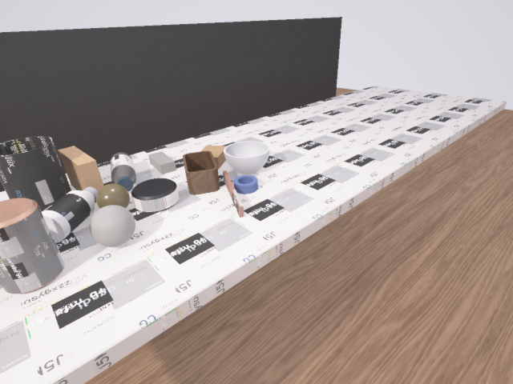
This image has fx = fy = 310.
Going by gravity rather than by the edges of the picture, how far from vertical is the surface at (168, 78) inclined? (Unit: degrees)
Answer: around 0°
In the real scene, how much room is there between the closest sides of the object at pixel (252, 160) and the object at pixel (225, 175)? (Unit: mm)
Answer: around 18 mm
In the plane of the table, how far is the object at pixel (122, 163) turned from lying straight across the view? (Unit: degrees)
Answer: around 66°
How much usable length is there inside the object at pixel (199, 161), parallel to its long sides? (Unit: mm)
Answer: around 104 mm
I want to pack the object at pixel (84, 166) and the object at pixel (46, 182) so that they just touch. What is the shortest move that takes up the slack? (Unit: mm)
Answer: around 7 mm
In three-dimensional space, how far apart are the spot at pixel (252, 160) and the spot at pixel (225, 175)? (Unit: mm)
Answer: around 65 mm
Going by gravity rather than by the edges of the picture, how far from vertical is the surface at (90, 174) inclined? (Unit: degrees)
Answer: around 0°
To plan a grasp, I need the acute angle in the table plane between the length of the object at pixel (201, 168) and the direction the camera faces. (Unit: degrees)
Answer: around 14°
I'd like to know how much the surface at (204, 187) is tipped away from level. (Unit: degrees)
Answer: around 90°
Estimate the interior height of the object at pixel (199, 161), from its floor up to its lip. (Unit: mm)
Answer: around 45 mm
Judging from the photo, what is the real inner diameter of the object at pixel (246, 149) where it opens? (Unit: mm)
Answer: around 96 mm
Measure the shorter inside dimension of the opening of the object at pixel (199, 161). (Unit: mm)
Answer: around 55 mm
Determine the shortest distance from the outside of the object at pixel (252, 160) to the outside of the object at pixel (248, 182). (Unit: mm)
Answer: around 20 mm
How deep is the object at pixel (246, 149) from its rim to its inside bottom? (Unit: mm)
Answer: around 50 mm
